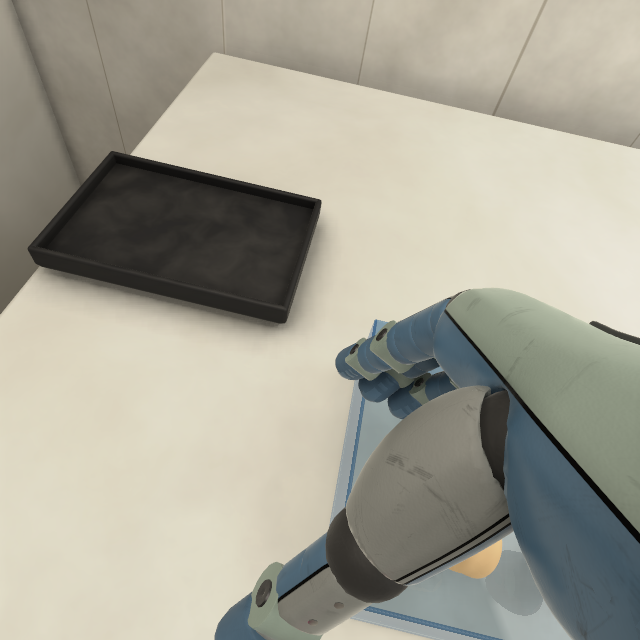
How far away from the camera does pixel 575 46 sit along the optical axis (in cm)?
83.5

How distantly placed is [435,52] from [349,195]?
44.0 centimetres

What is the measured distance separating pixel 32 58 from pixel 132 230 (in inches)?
34.00

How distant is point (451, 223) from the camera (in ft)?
2.220

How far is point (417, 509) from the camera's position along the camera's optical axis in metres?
0.075

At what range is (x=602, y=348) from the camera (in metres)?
0.067

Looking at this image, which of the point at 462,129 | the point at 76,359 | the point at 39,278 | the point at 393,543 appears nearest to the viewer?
the point at 393,543

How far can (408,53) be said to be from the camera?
90.1 cm

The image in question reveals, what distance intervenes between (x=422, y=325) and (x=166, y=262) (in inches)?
17.96

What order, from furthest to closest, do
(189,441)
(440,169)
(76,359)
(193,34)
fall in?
1. (193,34)
2. (440,169)
3. (76,359)
4. (189,441)

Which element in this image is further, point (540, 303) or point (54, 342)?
point (54, 342)

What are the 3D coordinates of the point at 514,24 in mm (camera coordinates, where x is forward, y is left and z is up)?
(827, -361, 549)

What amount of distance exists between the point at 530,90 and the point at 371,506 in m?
1.056

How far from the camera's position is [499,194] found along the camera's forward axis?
736 mm

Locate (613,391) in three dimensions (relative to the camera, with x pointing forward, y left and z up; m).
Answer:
(0.058, -0.038, -0.009)

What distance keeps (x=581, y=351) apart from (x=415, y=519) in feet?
0.125

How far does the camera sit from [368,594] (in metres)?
0.085

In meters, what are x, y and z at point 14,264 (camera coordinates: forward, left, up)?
(1.170, 0.803, 0.146)

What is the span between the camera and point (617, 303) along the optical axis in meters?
0.620

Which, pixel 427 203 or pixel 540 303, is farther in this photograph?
pixel 427 203

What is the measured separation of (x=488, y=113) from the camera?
37.84 inches

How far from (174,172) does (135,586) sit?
492 mm

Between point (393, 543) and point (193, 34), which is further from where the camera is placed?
point (193, 34)
